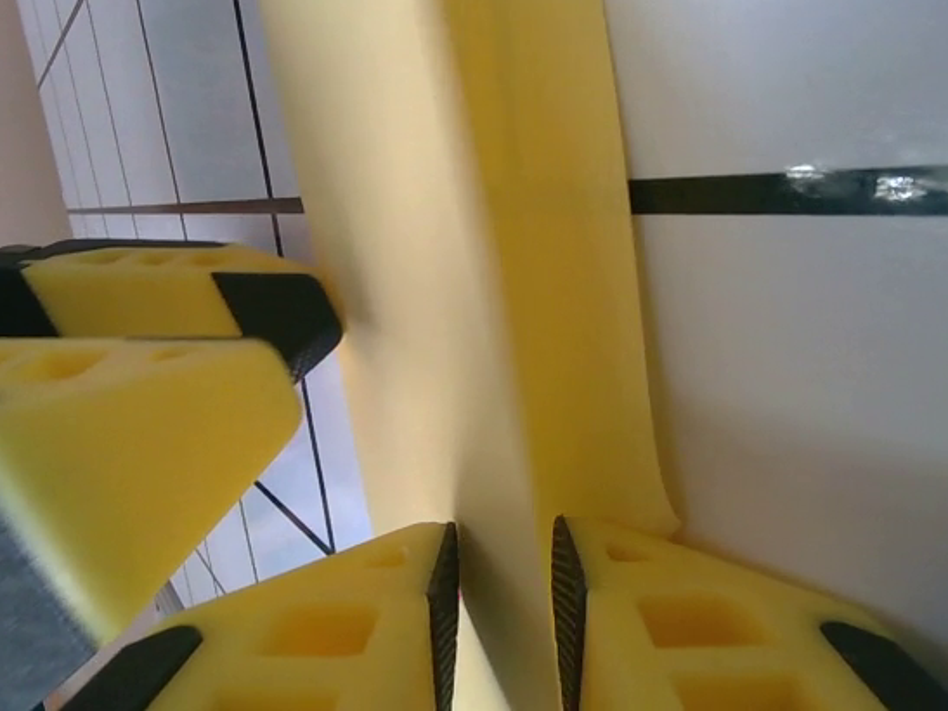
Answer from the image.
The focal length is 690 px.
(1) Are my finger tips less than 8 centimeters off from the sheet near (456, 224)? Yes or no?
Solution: yes
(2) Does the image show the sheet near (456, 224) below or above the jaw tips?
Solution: above
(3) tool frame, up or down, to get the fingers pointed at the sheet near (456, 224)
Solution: up
